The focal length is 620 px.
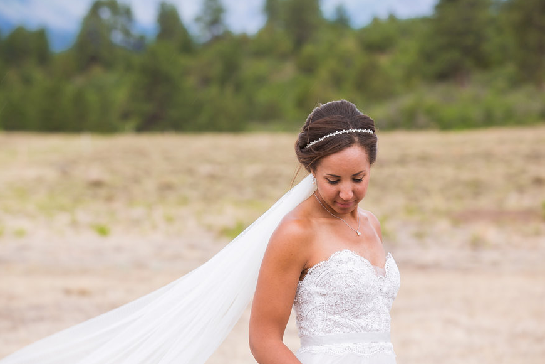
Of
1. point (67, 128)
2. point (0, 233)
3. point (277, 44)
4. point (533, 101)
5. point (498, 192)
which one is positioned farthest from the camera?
point (277, 44)

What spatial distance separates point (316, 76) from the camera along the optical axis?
58102 mm

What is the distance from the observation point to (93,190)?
18.6 metres

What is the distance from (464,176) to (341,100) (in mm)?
17730

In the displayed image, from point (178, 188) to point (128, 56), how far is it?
52.3m

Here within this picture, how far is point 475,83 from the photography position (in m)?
43.1

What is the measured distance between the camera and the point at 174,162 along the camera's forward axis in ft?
74.5

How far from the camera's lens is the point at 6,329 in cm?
678

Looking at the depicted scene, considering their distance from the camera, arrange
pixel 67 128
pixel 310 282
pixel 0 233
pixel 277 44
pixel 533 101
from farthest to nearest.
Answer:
pixel 277 44 > pixel 67 128 > pixel 533 101 > pixel 0 233 > pixel 310 282

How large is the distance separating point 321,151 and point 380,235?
713 millimetres

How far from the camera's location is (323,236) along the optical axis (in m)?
2.38

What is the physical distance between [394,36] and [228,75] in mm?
20605

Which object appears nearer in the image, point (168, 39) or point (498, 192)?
point (498, 192)

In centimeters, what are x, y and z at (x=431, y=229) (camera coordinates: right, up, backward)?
(367, -109, -1437)

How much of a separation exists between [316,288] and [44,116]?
5121 cm

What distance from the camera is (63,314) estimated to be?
24.9ft

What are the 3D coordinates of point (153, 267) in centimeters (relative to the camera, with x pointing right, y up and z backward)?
(-216, -154, -1118)

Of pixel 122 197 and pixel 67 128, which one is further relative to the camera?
pixel 67 128

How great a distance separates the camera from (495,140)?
23886mm

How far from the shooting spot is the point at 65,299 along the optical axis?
8298 mm

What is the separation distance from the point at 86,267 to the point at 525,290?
7354 mm

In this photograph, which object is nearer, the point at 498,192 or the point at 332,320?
the point at 332,320

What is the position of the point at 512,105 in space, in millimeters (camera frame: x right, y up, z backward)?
(13270, 4207, -34317)
